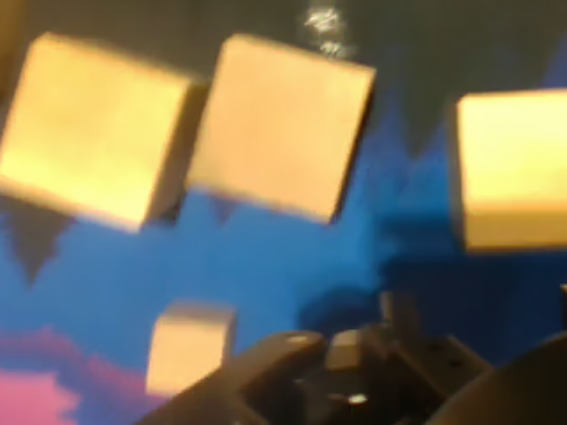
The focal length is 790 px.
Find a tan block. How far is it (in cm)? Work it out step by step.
Pixel: (539, 136)
Opposite edges: (534, 92), (542, 247)
Apparent size = sqrt((542 - 534)**2 + (247 - 92)**2) = 155 px
Physical size ~ 6.0 cm
Depth = focal length * physical size / apparent size = 790 * 6.0 / 155 = 30.6 cm
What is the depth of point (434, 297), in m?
0.367
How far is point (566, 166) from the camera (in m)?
0.310
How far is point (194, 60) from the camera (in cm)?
36.6
